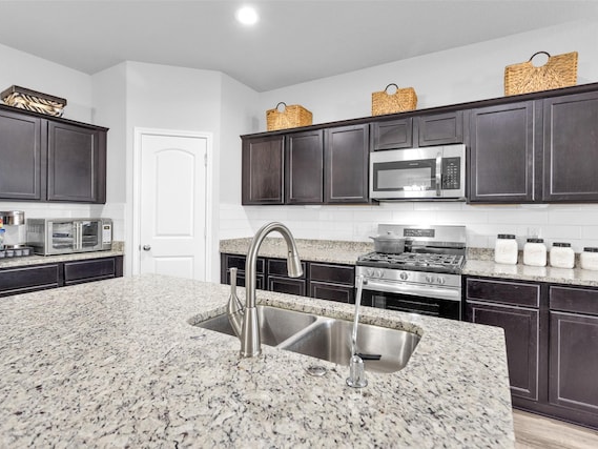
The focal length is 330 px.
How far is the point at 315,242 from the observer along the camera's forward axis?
3.77m

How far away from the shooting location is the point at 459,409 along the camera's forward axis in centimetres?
67

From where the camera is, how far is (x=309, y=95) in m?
3.92

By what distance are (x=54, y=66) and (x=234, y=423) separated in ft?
14.1

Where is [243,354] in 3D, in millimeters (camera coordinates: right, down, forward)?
(-149, 353, 912)

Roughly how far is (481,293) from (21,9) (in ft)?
13.4

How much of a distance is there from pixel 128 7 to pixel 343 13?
5.45 feet

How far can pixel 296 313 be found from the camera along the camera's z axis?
147 centimetres

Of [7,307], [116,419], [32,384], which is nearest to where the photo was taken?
[116,419]

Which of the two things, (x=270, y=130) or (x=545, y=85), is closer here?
(x=545, y=85)

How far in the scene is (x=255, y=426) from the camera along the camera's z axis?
628 mm

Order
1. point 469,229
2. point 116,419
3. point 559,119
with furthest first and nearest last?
point 469,229 → point 559,119 → point 116,419

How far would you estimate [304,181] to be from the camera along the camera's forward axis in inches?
138

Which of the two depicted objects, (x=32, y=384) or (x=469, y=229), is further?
(x=469, y=229)

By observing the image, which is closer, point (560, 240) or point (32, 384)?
point (32, 384)

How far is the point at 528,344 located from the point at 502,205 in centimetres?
117

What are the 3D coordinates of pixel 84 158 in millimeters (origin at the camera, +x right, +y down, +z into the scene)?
(-2195, -681, 3524)

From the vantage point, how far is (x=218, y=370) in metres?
0.84

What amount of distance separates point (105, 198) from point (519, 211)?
4.06m

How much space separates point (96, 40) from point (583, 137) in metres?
4.08

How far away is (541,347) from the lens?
212 cm

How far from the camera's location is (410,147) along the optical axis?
2.92 metres

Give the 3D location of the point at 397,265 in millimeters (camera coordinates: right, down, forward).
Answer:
(781, 322, 2599)
